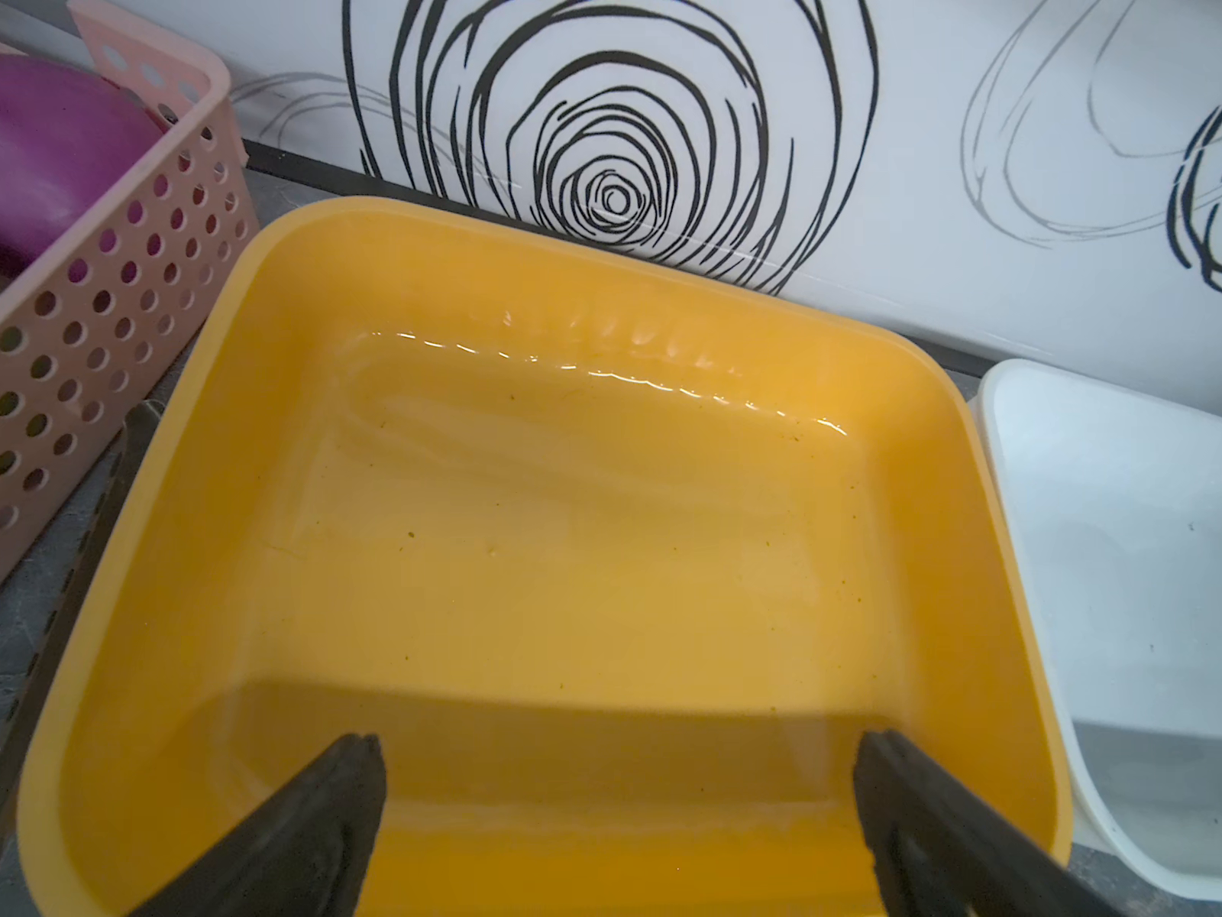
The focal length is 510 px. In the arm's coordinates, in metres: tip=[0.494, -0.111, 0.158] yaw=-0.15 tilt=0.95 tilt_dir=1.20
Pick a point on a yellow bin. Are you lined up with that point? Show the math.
Yellow bin: pixel (562, 513)
Spot straight below the gripper: (516, 738)
Offset right in the image ≈ 0.015 m
Offset up in the image ≈ 0.096 m
Image right, in the arm's axes = (cos(yaw), sin(yaw)) = (cos(-0.15), sin(-0.15)) = (0.989, -0.149)
Image up, in the arm's axes = (-sin(yaw), cos(yaw)) = (0.149, 0.989)
Move = offset right * image right + offset up * image up = 0.015 * (0.989, -0.149) + 0.096 * (0.149, 0.989) = (0.029, 0.093) m
Target = tip + move = (0.494, -0.111) + (0.029, 0.093) = (0.523, -0.018) m
Length of the move = sqrt(0.029^2 + 0.093^2) = 0.097 m
Lined up (within 0.02 m)? 0.097 >= 0.02, so no
